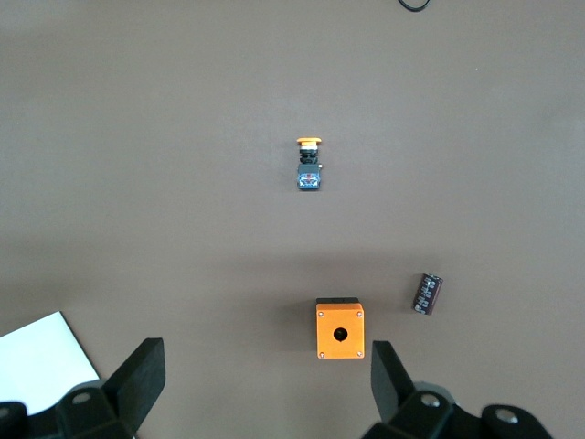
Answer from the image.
Give the 3D distance separating the spot at pixel (228, 172) and the spot at pixel (207, 245). I need it in centimetres. Digits only. -> 13.0
Give the 3D distance separating the spot at pixel (554, 334) and the spot at pixel (328, 397). I need it in centimetres. Digits only. -> 39.8
Give the 3D distance separating the spot at pixel (134, 305) and the spot at pixel (564, 328). I need it in centimetres. Digits only. -> 73.8
